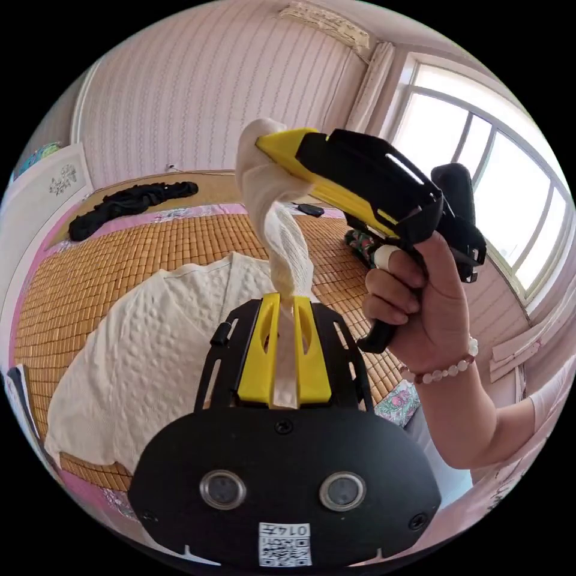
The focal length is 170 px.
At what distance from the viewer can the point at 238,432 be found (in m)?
0.043

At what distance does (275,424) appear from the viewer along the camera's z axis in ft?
0.153

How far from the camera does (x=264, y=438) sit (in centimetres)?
4.2

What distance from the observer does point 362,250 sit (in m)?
0.692

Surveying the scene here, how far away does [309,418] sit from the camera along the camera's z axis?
48 millimetres

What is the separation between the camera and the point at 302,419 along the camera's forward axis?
48mm

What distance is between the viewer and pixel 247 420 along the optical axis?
0.154ft
